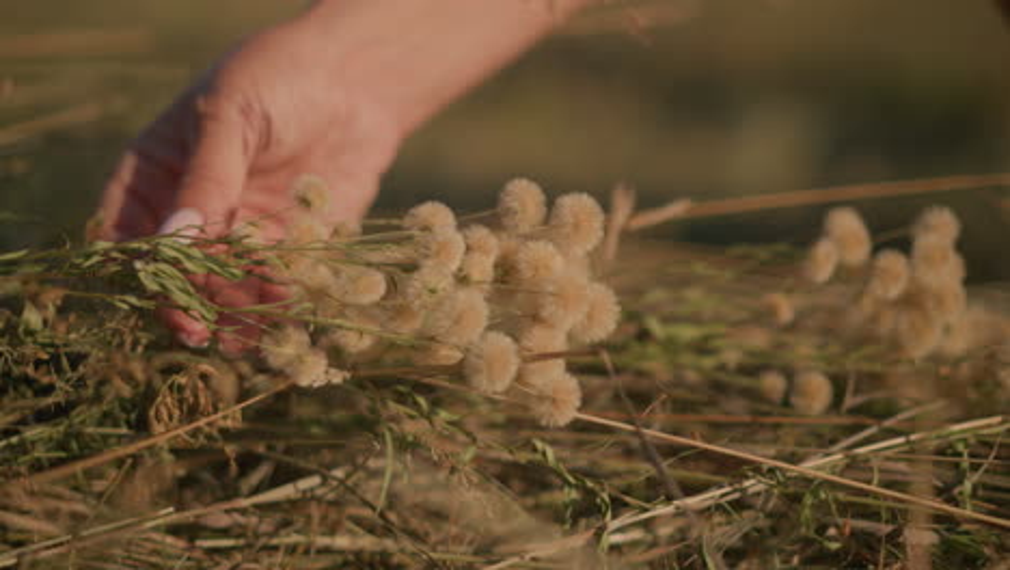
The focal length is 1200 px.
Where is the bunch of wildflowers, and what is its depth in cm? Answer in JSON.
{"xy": [447, 296], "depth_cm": 46.4}
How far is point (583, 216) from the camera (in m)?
0.490
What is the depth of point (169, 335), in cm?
54.0
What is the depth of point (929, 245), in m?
0.577
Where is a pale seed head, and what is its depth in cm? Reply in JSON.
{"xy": [577, 223], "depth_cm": 49.0}
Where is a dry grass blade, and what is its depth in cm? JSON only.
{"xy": [141, 443], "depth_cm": 47.3}
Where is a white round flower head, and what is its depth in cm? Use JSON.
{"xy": [458, 318], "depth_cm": 45.6}
